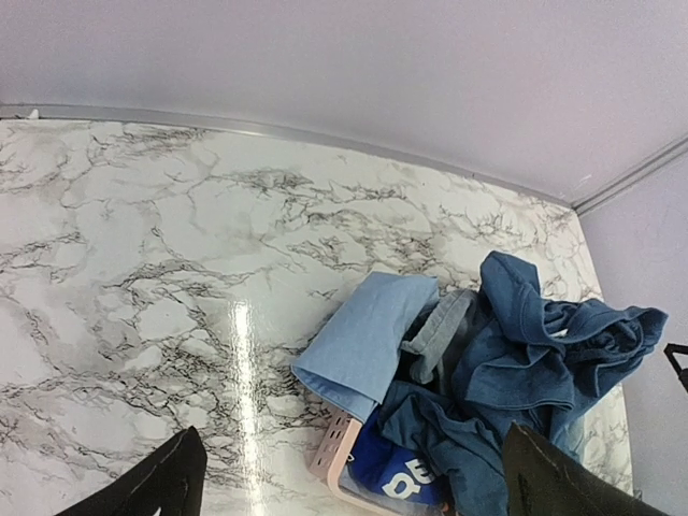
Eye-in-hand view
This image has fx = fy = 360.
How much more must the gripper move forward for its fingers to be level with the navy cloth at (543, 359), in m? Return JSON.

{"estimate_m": 0.170}

